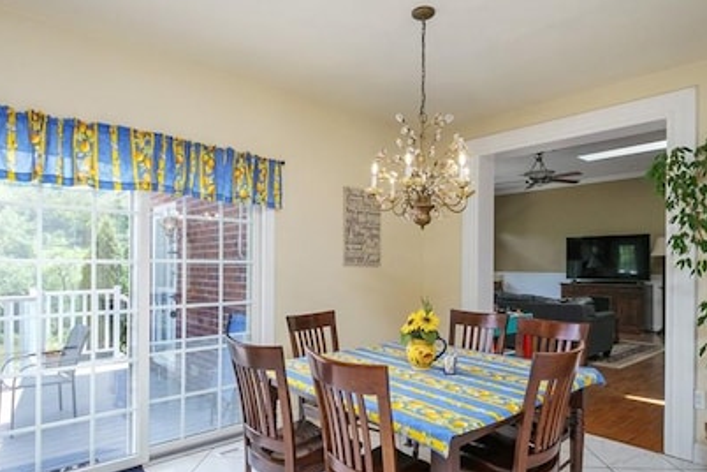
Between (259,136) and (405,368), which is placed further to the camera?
(259,136)

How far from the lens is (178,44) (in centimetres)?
291

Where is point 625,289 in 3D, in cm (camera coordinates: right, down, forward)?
(504, 102, 809)

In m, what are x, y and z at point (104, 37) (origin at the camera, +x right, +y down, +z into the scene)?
(-1.54, -1.21, 2.81)

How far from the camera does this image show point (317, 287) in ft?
12.3

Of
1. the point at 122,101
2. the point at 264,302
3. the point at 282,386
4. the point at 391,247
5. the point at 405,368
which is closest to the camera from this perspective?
the point at 282,386

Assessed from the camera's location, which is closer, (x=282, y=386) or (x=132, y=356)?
(x=282, y=386)

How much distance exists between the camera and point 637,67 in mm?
3201

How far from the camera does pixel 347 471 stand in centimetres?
167

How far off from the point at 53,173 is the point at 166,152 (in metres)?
0.65

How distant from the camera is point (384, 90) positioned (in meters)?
3.61

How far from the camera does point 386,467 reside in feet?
5.02

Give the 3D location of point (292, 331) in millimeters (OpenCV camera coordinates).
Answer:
(-406, 654, 2927)

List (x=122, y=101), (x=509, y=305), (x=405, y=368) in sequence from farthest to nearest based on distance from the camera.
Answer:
1. (x=509, y=305)
2. (x=122, y=101)
3. (x=405, y=368)

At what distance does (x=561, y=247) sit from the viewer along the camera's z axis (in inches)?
363

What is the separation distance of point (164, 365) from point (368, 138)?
8.66 feet

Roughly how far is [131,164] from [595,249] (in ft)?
27.6

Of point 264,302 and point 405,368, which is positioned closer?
point 405,368

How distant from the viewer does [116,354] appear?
283 centimetres

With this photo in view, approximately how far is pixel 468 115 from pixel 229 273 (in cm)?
261

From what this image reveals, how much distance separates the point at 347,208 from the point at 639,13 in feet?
7.97

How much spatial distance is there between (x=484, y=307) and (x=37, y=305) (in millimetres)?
3566

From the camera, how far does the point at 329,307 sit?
150 inches
